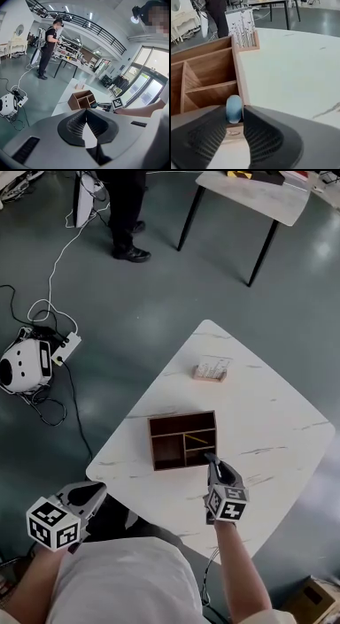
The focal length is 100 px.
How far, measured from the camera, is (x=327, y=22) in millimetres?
2031

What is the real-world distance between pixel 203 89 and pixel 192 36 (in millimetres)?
3633

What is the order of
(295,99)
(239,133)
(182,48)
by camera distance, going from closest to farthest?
(239,133)
(295,99)
(182,48)

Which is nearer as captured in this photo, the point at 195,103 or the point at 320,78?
the point at 195,103

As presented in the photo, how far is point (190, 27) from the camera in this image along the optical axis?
2773 millimetres

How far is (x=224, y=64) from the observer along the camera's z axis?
18.2 cm

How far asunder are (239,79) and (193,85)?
0.10 m

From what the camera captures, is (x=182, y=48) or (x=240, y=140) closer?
(x=240, y=140)

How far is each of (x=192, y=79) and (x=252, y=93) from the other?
13.3 cm

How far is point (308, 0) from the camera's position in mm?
3601

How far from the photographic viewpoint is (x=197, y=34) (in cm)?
277.9

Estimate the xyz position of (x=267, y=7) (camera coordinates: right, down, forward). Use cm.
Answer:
(56.1, -290.5, 328.1)

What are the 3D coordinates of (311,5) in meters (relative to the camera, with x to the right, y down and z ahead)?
(2.454, -2.971, 3.201)

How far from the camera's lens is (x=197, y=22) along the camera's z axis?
9.368ft

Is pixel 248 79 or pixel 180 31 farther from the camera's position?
pixel 180 31

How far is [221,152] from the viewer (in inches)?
6.66

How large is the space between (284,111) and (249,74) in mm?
133

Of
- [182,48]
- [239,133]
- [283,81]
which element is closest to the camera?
[239,133]

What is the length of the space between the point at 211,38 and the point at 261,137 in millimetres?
2709

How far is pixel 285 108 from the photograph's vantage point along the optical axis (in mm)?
209

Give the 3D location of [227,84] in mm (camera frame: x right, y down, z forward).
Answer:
(-41, 1, 147)

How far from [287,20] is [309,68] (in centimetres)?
120.3

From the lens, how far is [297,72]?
258 millimetres
